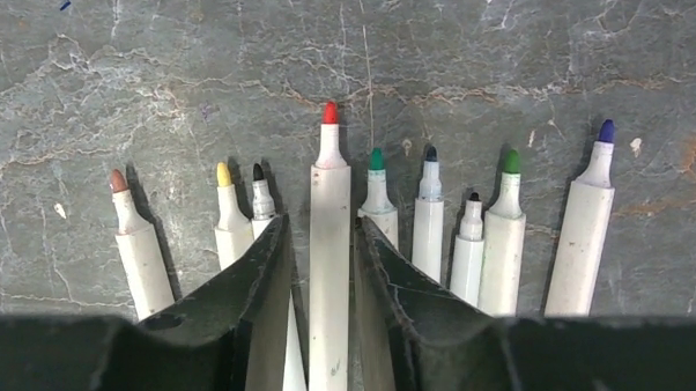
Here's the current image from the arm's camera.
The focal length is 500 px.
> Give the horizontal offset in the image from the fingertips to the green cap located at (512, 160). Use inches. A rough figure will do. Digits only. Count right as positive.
2
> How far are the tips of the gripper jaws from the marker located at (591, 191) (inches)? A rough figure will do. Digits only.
3
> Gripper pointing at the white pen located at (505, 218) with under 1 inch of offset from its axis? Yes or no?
no
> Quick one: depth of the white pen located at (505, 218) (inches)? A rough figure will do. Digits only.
6
